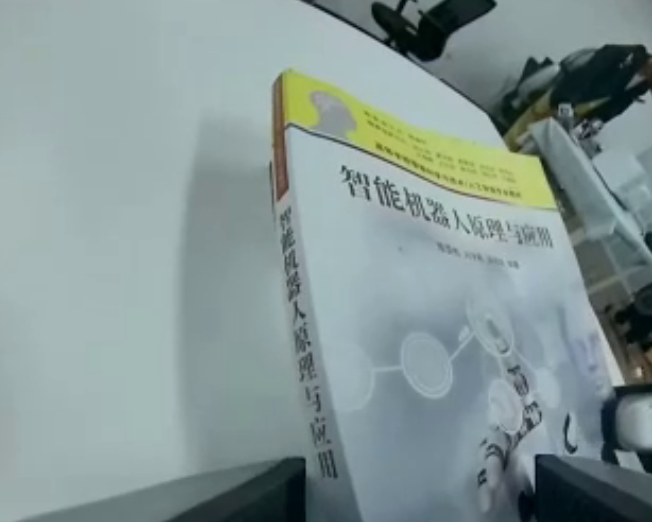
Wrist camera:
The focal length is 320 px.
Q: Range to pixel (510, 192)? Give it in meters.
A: 0.176 m
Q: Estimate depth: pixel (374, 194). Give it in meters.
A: 0.124 m
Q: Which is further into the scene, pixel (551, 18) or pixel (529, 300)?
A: pixel (551, 18)
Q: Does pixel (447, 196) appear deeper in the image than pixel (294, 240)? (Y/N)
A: Y
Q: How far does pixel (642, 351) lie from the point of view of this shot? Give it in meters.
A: 2.392 m
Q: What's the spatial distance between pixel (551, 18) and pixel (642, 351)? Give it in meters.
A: 3.856 m
